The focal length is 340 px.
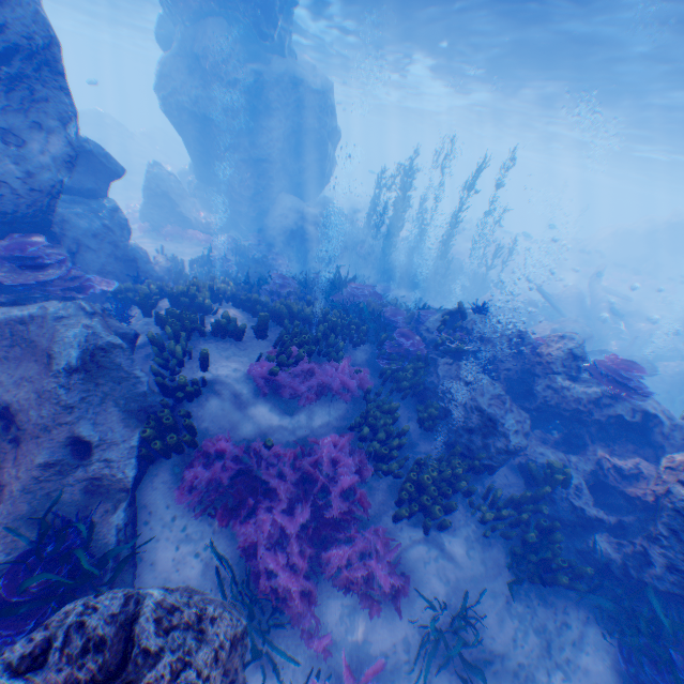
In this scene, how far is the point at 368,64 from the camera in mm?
26662

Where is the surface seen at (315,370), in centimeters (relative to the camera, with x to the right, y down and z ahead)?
(-64, 69, 817)

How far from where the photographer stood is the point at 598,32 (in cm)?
1377

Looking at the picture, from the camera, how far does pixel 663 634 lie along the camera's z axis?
543 centimetres

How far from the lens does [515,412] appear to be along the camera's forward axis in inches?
299

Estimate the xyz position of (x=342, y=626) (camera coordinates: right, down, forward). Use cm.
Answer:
(0, 465, 560)

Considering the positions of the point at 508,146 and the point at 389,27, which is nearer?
the point at 389,27

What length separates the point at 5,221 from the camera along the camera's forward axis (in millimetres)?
7402

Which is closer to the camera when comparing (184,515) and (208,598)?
(208,598)

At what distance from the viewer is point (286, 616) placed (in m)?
5.54

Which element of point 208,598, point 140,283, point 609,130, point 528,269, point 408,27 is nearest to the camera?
point 208,598

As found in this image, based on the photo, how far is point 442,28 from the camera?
55.8 feet

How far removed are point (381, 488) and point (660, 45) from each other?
65.6ft

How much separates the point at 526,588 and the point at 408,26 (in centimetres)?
2389

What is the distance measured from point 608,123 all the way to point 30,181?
34970 mm

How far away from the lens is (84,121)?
33216 millimetres

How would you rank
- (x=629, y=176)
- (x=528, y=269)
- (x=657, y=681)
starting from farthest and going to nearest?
1. (x=629, y=176)
2. (x=528, y=269)
3. (x=657, y=681)

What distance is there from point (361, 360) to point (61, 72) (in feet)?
32.9

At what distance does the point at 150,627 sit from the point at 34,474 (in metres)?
3.53

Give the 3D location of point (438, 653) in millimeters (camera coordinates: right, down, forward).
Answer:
(1563, 5051, 5553)

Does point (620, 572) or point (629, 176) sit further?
point (629, 176)

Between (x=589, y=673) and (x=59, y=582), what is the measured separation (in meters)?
7.85

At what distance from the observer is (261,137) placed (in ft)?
61.8
